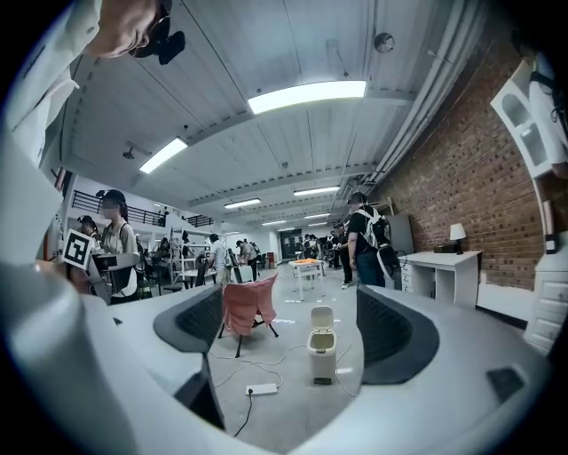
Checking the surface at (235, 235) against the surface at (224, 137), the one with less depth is the surface at (224, 137).
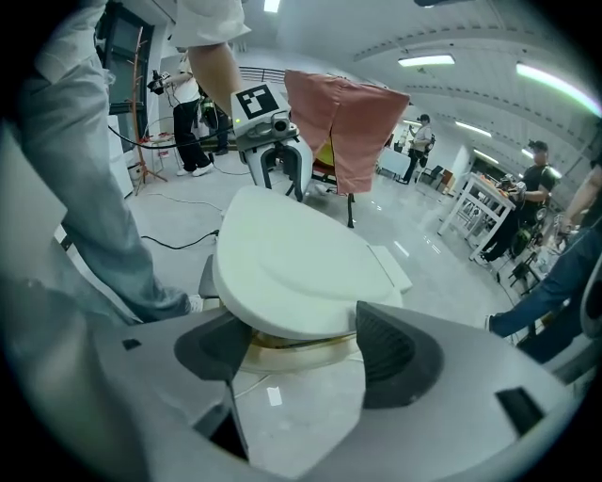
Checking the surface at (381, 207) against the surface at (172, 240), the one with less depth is the surface at (172, 240).
